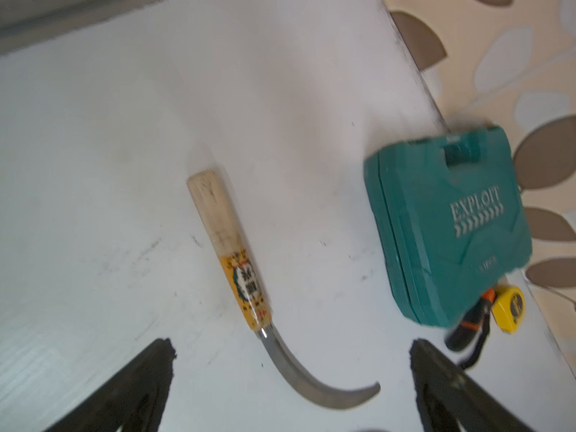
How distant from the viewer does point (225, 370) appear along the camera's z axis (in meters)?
0.20

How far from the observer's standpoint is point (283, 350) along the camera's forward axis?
0.736ft

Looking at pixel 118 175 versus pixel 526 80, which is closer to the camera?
pixel 118 175

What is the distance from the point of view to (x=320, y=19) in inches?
11.20

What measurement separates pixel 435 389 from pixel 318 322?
0.17m

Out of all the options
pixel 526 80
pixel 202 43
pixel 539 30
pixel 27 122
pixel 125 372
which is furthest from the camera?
pixel 526 80

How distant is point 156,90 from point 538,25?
1.381ft

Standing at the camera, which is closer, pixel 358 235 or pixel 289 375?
pixel 289 375

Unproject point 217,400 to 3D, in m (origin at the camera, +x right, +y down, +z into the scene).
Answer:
(-0.057, 0.139, 0.196)

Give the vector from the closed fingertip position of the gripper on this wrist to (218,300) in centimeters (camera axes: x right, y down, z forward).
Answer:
(-6.0, 1.6, 10.9)

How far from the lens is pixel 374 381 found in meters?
0.27

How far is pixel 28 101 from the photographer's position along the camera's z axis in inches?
6.53

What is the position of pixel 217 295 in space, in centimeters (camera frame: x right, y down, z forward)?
(-5.9, 6.3, 20.4)

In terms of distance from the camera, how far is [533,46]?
0.29 meters

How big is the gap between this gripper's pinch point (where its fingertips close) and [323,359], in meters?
0.17

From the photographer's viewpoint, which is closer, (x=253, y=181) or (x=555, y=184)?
(x=253, y=181)

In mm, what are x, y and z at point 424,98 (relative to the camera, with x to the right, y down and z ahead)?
(206, -166, 358)

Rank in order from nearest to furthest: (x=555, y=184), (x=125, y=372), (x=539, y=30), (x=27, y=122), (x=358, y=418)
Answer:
1. (x=125, y=372)
2. (x=27, y=122)
3. (x=358, y=418)
4. (x=539, y=30)
5. (x=555, y=184)

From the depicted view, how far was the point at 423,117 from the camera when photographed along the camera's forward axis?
352 mm

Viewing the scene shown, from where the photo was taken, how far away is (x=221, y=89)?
223mm

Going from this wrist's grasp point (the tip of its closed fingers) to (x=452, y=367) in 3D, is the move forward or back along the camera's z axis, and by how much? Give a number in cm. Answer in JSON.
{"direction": "back", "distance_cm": 1.9}

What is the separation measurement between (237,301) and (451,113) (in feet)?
1.39

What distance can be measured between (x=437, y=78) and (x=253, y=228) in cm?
37.3

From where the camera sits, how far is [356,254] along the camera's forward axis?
27.2 centimetres

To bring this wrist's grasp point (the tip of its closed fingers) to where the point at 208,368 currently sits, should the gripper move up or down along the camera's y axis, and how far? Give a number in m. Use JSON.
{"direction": "down", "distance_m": 0.065}

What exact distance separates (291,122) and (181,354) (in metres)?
0.22

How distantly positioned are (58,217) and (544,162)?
1.851 feet
